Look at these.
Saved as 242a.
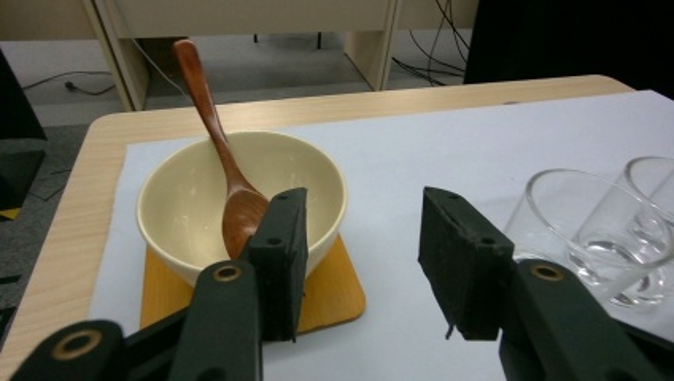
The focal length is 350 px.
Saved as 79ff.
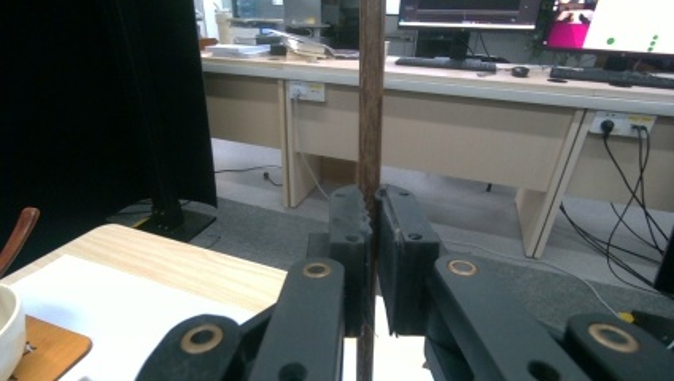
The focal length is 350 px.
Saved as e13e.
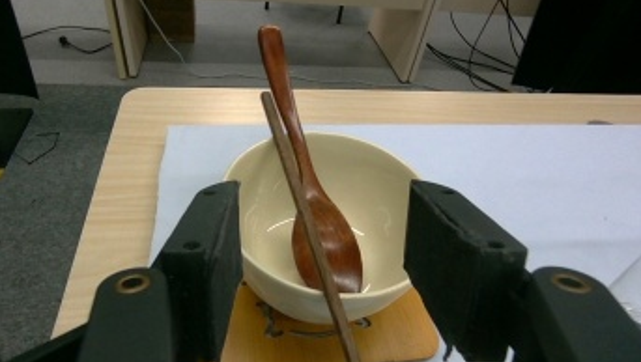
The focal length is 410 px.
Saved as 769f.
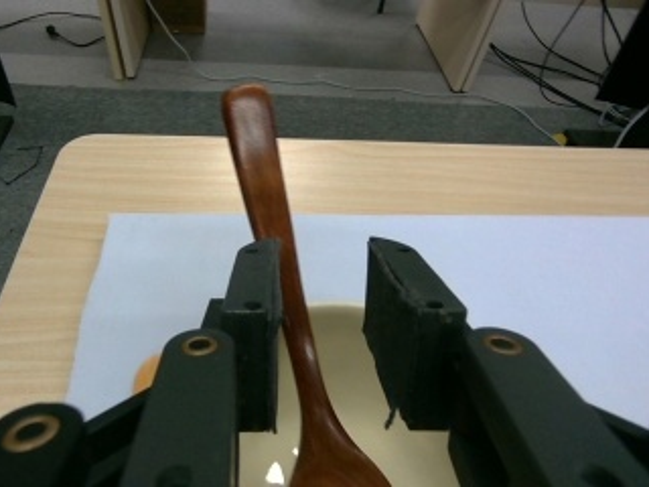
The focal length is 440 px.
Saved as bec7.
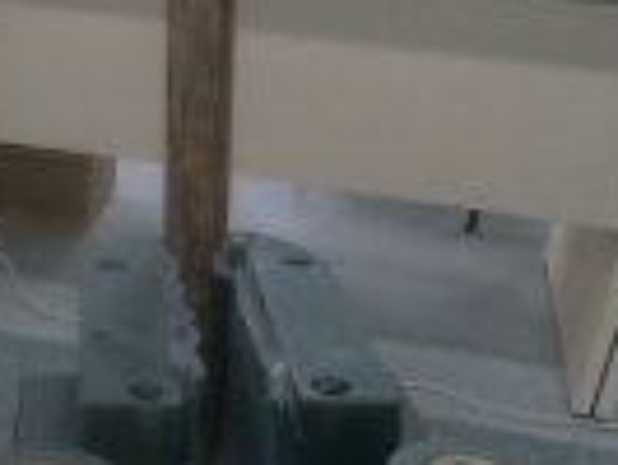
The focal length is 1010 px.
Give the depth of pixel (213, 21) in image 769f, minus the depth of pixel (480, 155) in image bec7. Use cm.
24.5
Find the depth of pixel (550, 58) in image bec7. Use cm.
147.4
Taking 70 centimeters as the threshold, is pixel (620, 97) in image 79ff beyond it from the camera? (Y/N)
Y
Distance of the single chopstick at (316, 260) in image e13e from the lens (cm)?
18.2
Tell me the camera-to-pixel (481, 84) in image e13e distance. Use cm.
196.6
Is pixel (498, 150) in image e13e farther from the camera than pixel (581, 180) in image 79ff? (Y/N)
N
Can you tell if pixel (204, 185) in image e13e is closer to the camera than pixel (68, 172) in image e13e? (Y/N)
Y
